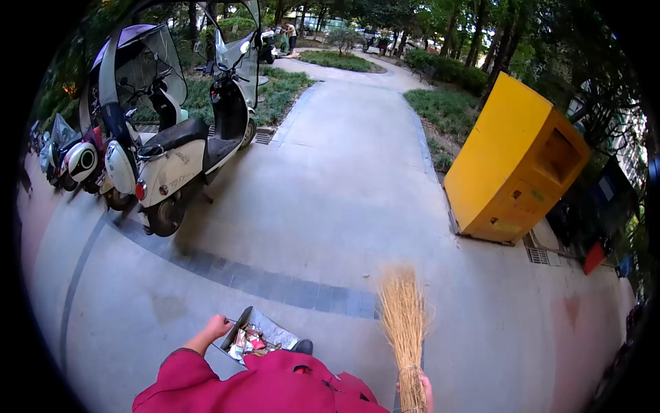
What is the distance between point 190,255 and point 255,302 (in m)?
0.616

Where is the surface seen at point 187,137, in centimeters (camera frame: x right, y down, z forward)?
(-98.9, -44.1, 105.1)

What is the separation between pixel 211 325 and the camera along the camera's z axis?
0.439m

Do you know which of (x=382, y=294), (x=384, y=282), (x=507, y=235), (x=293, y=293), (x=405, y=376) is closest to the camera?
(x=405, y=376)

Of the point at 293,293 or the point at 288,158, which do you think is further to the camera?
the point at 288,158

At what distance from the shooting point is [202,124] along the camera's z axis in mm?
1220

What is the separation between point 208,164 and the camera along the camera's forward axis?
4.442 ft

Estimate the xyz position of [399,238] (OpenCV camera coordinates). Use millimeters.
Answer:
(485, 264, 1676)

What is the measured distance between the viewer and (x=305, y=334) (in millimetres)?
1089

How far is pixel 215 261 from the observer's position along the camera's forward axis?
4.220 feet

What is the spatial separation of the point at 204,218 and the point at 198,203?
138mm

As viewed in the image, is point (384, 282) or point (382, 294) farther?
point (384, 282)

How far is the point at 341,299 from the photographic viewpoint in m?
1.302

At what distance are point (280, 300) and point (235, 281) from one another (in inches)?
13.03

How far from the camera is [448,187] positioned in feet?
6.920

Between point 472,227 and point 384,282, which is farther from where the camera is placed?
point 472,227

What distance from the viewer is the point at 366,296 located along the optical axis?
131.9cm

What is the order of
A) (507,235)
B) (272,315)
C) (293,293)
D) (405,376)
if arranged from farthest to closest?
(507,235) → (293,293) → (272,315) → (405,376)

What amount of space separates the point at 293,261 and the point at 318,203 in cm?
55.5

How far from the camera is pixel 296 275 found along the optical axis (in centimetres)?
136.1

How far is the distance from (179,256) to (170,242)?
14.6 cm

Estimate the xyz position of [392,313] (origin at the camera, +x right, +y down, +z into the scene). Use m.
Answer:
(0.204, 0.418, 0.738)

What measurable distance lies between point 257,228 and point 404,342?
1.311 meters
